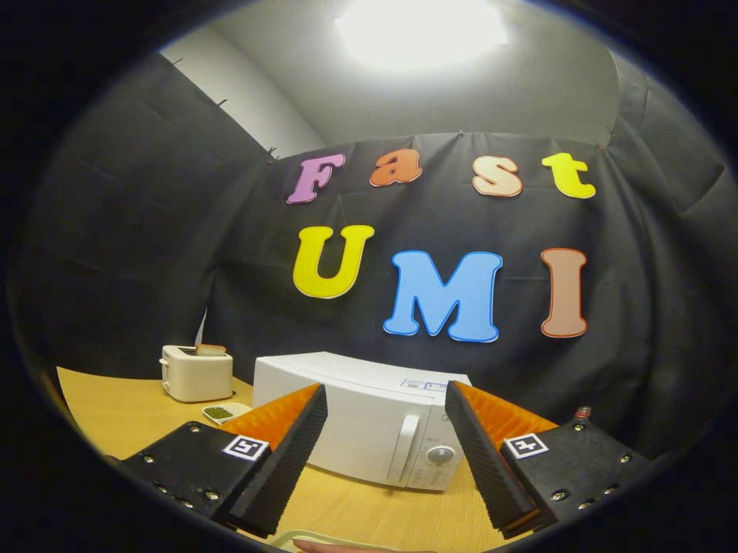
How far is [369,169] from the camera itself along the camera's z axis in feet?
3.17

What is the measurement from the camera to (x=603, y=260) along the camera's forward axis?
0.51 m

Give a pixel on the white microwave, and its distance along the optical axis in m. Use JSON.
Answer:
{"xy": [351, 422], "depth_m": 0.340}

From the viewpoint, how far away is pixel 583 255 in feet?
1.79

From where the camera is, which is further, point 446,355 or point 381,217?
point 381,217

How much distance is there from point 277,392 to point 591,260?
35.21 inches

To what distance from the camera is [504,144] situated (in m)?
0.78

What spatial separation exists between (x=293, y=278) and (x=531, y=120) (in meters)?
2.17

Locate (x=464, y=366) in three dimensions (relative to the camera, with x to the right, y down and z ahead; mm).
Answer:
(254, 278, 600)

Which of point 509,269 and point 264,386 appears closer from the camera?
point 264,386

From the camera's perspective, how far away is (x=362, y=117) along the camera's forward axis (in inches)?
71.05

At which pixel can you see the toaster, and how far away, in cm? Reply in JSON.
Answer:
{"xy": [196, 372], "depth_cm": 50.7}

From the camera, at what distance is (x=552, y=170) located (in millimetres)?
667

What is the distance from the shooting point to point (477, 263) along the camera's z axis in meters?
0.67

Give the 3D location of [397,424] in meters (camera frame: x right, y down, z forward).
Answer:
(0.038, 0.253, 0.313)

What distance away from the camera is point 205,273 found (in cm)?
95.2

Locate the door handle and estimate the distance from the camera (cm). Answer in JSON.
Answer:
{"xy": [403, 449], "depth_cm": 27.3}

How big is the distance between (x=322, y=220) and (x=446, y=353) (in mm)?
702

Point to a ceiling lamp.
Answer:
[420,31]

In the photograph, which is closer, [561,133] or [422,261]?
[422,261]

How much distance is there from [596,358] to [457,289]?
49.3cm
